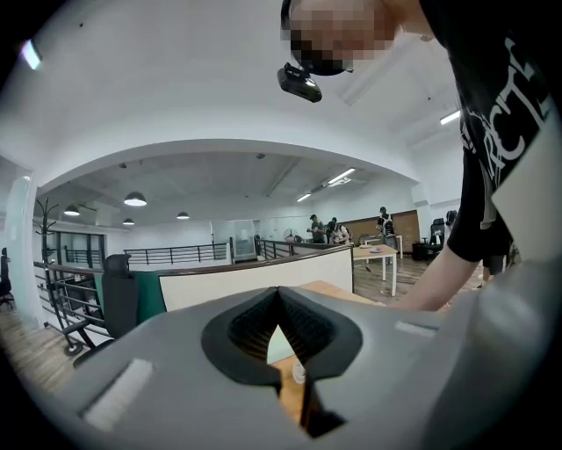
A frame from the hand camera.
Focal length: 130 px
(1) Could you estimate how far the point at 373,251 is from the camera, in m? Leave out the unit.
Solution: 1.9
(2) Could you estimate how far the point at 364,153 is from the camera, in m? Leave out the unit.
Solution: 1.7
(3) Could you estimate how far the point at 356,138 is from the camera, in m? Leave out the unit.
Solution: 1.7
(4) Could you estimate how far the point at 343,264 is from the camera, in m? Leave out the unit.
Solution: 1.3
(5) Could you estimate how far the point at 234,239 is from the camera, in m? Leave out the unit.
Solution: 6.1
(6) Could you estimate how far the point at 392,199 is from the camera, in m? Leave out the unit.
Solution: 3.7
